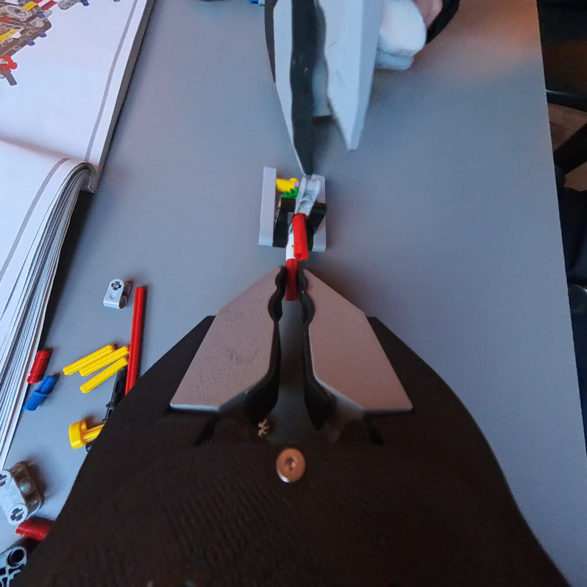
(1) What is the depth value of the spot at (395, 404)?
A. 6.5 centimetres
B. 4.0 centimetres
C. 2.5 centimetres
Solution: A.
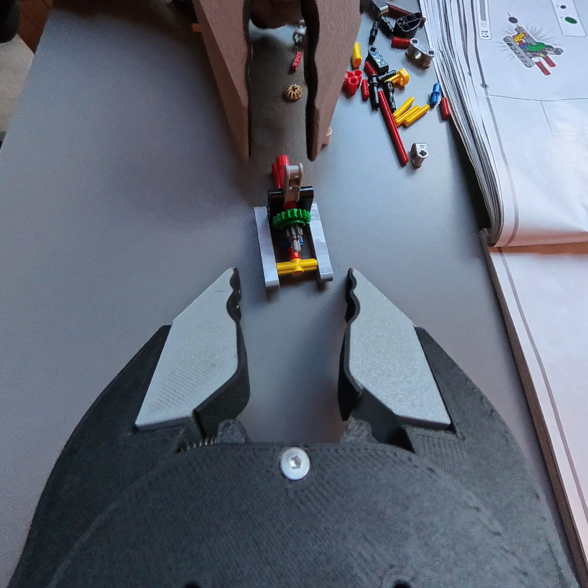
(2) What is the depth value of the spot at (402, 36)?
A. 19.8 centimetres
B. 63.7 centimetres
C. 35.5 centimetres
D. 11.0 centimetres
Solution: A.
